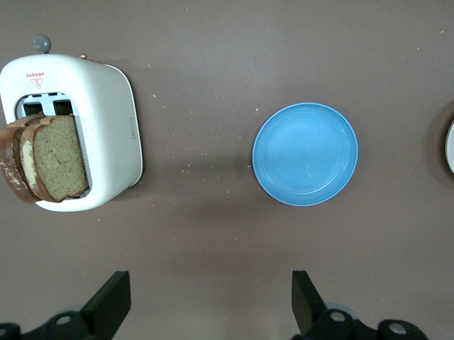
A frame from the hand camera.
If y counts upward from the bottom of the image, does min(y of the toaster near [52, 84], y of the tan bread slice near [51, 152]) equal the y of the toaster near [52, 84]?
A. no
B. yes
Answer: A
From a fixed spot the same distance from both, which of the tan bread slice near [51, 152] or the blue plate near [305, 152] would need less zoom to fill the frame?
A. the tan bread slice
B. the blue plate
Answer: B
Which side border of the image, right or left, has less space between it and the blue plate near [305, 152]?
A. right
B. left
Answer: A
